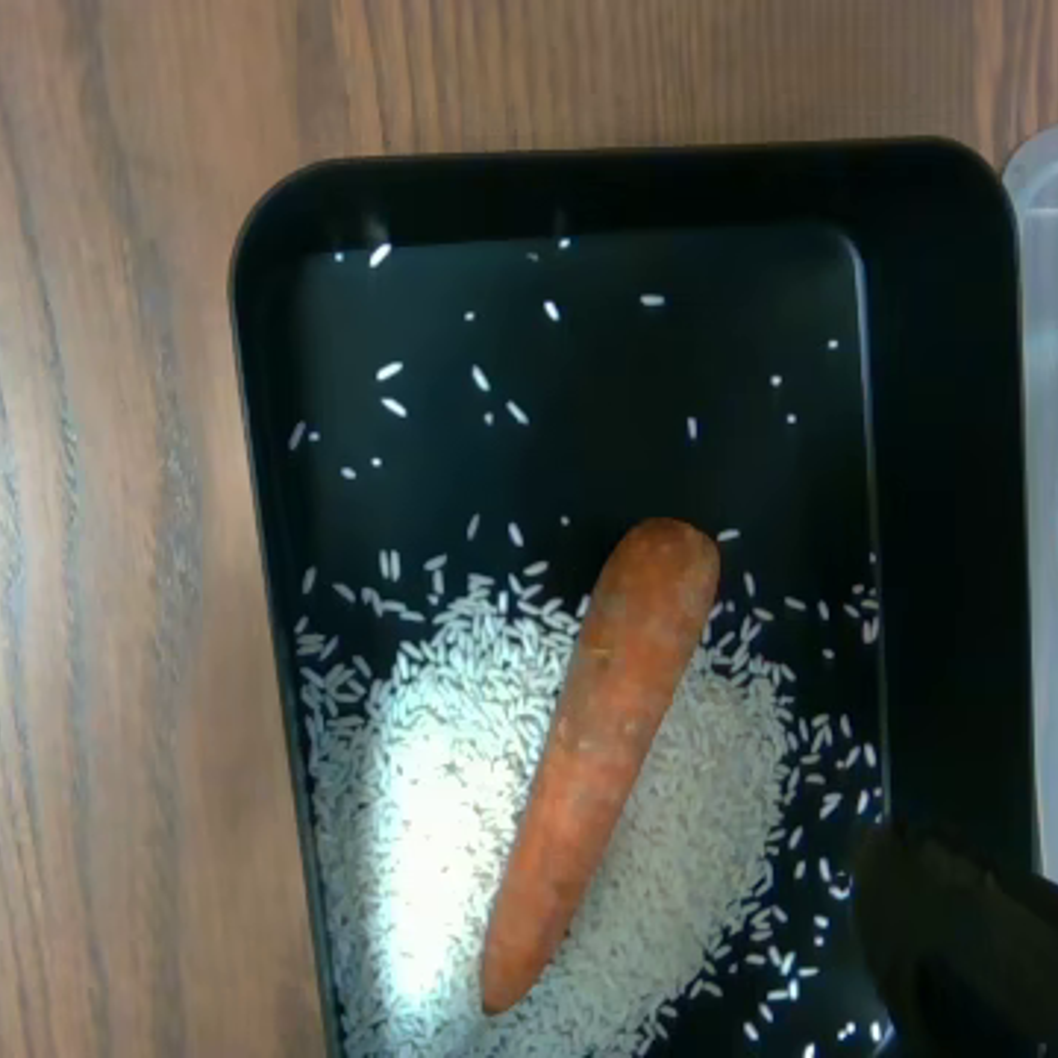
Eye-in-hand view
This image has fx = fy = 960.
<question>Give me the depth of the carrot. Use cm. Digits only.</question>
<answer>22.2</answer>
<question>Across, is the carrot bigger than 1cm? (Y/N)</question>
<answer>Y</answer>
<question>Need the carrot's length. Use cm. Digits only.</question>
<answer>12.9</answer>
